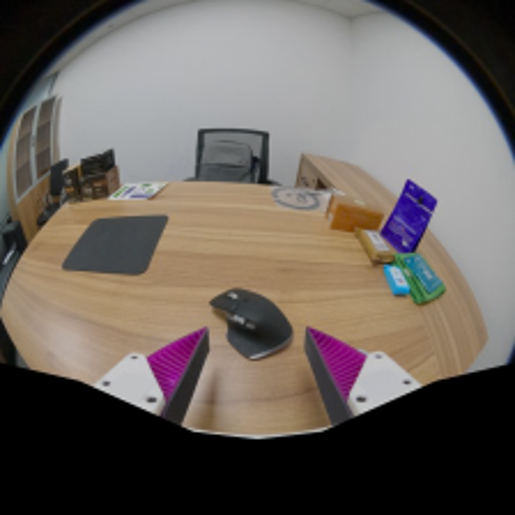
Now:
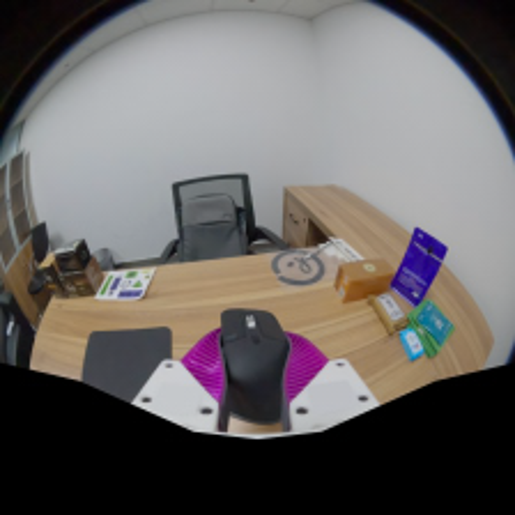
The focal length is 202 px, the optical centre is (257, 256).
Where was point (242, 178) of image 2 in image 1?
[263, 135]
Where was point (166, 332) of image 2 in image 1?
[164, 218]
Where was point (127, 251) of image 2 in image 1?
hidden
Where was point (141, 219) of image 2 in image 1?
[162, 165]
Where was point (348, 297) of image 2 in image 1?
[336, 224]
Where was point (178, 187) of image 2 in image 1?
[203, 133]
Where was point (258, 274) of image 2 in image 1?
[258, 195]
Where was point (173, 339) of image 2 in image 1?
[168, 223]
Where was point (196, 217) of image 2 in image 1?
[215, 158]
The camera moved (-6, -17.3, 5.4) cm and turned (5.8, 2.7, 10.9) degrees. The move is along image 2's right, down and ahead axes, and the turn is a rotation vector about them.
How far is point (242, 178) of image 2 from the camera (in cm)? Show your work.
Match in image 1: (263, 135)
Lens distortion: too large to triangulate
Depth by eye ≈ 106.1 cm
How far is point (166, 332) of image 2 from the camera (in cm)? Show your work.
Match in image 1: (164, 218)
Lens distortion: too large to triangulate
Depth by eye ≈ 40.0 cm
